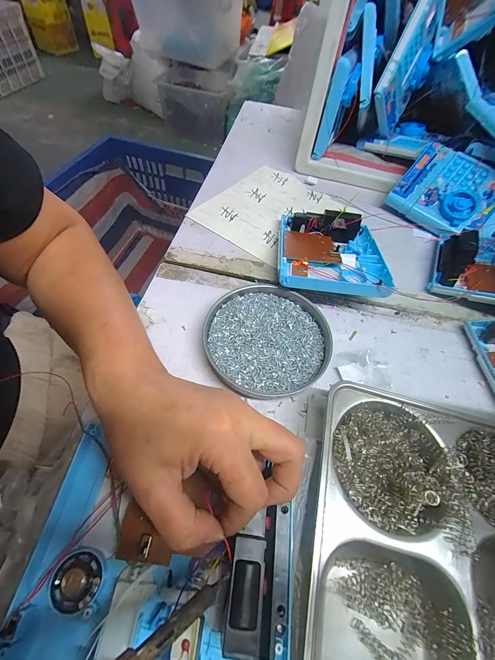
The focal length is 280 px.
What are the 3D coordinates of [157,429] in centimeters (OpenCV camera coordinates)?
(-5.0, 5.6, 15.5)

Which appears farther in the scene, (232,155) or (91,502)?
(232,155)

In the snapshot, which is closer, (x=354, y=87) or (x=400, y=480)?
(x=400, y=480)

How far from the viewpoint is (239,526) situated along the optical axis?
159mm

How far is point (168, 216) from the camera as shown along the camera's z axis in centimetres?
115.3

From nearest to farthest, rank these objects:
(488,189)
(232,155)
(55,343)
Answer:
(55,343) < (488,189) < (232,155)

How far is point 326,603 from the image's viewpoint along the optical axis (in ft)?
0.66

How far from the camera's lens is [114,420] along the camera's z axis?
166mm

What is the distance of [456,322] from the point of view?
35.8 cm

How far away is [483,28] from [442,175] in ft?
0.67

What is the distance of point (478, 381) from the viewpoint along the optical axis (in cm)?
31.4

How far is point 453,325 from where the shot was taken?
35.6cm

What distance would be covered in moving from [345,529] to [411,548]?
1.83 inches

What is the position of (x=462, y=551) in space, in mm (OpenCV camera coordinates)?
(152, 157, 196)

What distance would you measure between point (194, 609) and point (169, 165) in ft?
4.14

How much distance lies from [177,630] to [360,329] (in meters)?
0.31

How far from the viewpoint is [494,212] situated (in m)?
0.41

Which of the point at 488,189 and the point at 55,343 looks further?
the point at 488,189

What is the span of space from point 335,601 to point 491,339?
0.32 m

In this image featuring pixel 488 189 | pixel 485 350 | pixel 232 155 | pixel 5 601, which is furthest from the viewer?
pixel 232 155

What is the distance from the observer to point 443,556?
0.633 ft

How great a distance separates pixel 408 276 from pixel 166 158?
3.478 ft

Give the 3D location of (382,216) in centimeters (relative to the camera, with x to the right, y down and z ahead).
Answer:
(23.0, -19.4, 47.2)
